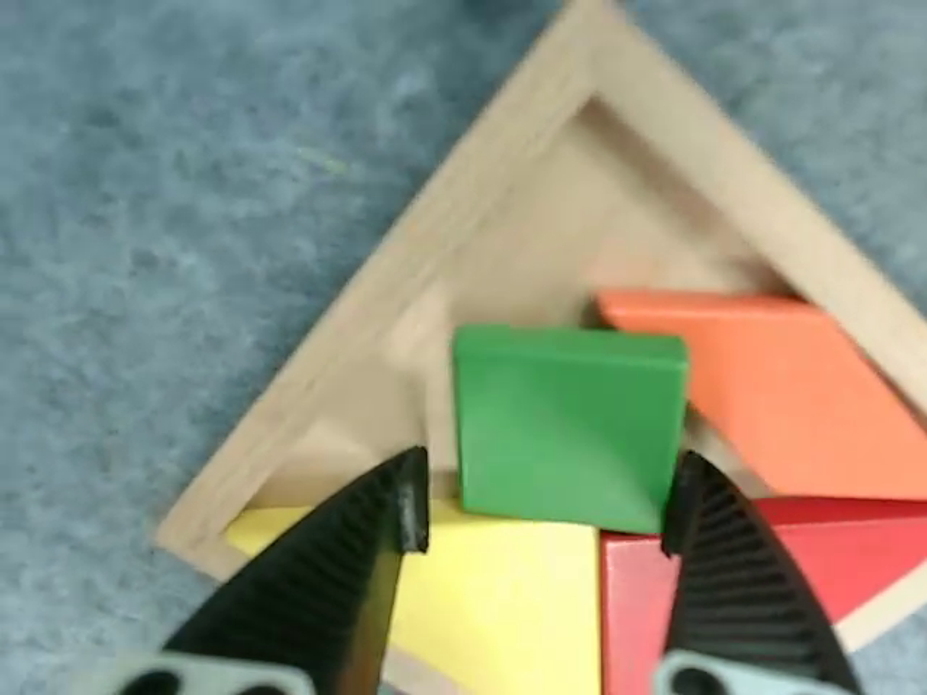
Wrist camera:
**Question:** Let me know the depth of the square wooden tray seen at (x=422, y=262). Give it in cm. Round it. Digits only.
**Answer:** 10

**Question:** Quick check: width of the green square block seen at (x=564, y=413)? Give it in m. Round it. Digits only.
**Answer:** 0.04

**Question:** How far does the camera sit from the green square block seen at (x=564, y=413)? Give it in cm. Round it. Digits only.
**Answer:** 11

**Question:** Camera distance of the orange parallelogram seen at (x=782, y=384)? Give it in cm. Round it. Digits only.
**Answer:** 11

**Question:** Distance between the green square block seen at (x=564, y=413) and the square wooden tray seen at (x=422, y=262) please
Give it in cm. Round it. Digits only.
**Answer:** 3

